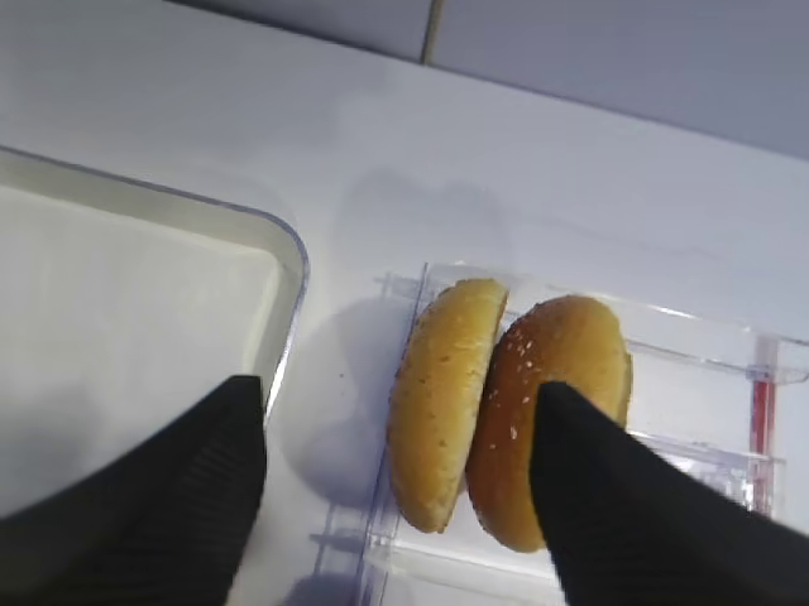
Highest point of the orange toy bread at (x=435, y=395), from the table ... 10.1 centimeters.
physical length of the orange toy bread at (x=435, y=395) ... 8.2 centimeters.
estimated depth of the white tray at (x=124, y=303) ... 28.4 centimeters.
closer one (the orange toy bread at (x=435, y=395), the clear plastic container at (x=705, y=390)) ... The orange toy bread.
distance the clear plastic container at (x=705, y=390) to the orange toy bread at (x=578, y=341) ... 13.7 centimeters.
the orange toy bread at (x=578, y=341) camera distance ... 20.3 centimeters.
